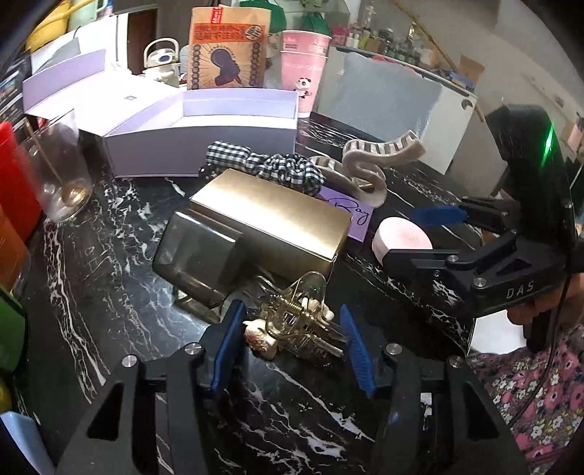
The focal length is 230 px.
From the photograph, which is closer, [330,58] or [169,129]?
[169,129]

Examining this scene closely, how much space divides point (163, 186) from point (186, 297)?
137 mm

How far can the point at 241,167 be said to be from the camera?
161mm

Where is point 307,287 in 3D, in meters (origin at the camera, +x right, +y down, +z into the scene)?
(0.008, 0.019, 0.104)

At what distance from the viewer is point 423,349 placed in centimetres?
12.2

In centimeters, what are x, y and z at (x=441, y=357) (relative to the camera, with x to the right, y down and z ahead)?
(10.6, 7.7, 11.8)

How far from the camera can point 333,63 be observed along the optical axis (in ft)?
4.316

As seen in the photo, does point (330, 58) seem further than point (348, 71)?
Yes

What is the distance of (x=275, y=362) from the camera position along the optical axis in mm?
112

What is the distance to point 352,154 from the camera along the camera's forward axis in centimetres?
18.0

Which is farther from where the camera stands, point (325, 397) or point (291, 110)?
point (291, 110)

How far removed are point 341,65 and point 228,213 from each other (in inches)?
73.03

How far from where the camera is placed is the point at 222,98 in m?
0.329

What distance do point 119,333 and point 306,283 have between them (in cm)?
12.3

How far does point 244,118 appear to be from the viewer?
1.113 feet

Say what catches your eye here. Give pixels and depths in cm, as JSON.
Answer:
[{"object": "gold box", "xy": [270, 223], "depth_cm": 12.7}, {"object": "gold hair clip", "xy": [292, 325], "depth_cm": 9.4}]

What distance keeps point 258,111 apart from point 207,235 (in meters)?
0.338

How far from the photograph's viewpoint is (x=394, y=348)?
7.4 centimetres
